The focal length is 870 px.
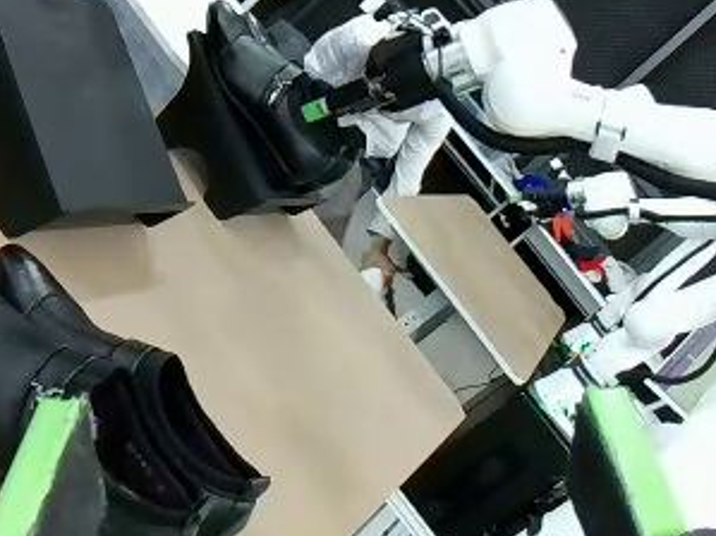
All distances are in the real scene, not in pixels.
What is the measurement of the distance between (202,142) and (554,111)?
42.9 centimetres

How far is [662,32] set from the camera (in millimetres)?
4284

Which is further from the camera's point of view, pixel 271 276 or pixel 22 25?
pixel 271 276

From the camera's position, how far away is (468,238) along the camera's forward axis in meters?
2.66

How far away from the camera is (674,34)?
4254 mm

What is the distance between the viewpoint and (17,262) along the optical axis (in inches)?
24.09

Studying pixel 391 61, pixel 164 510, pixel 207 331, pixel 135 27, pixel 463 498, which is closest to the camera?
pixel 164 510

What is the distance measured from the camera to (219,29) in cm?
108.2

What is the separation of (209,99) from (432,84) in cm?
27.4

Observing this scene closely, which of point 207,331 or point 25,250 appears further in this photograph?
point 207,331

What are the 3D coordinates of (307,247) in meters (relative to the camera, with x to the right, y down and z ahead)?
(-0.071, -0.028, 1.221)

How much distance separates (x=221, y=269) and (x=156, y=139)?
181 mm

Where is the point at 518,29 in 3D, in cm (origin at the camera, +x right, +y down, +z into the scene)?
(18.8, -27.4, 97.1)

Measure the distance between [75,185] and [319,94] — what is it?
465mm

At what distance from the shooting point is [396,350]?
1239 millimetres

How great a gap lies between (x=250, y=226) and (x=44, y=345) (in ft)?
2.00

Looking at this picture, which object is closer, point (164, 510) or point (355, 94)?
point (164, 510)

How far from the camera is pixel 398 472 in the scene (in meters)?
0.98

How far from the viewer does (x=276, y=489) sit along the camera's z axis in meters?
0.76

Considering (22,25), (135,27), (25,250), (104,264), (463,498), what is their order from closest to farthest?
(25,250) < (22,25) < (104,264) < (135,27) < (463,498)

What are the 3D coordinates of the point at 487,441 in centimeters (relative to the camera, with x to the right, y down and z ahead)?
(32.7, 44.4, 216.6)

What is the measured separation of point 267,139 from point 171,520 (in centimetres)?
66.6

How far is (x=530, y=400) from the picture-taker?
6.819 ft
